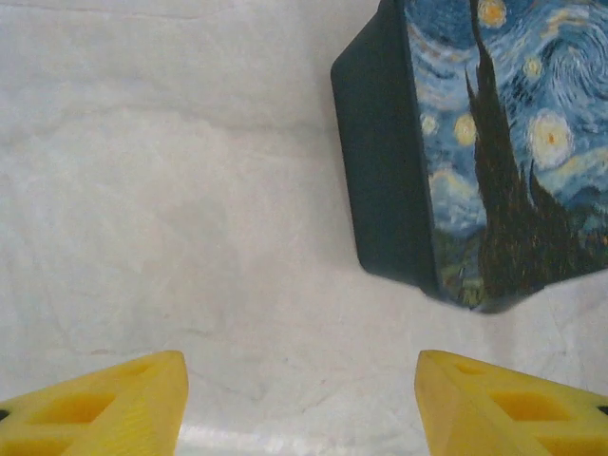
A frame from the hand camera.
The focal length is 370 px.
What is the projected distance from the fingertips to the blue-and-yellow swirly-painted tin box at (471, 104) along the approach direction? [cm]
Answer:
7.8 centimeters.
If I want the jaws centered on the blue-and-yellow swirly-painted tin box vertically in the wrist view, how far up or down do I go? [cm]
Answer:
Up by 5.4 centimeters.
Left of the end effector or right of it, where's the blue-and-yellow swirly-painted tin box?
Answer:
Right.
